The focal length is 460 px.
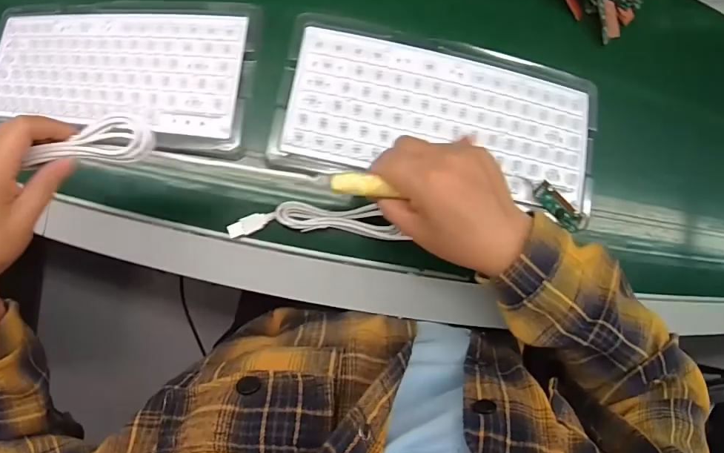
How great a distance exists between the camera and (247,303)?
1.877 feet

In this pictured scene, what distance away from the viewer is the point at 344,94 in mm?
410

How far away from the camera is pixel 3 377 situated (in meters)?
0.246

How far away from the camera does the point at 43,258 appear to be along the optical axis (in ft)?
3.485

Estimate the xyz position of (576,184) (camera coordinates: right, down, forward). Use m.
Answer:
(0.222, -0.033, 0.431)

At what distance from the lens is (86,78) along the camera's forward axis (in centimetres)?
38.5

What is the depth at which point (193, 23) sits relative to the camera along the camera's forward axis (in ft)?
1.313

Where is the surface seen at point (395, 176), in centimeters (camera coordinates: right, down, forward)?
(2.2, -3.3, 30.7)

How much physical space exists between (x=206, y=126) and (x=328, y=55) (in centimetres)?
13.5

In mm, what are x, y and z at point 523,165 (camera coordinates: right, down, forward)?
(159, -53, 423)

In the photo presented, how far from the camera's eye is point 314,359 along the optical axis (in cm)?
29.7

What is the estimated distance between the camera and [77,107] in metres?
0.381

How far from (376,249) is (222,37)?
25.1 centimetres

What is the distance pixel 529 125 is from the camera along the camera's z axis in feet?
1.402
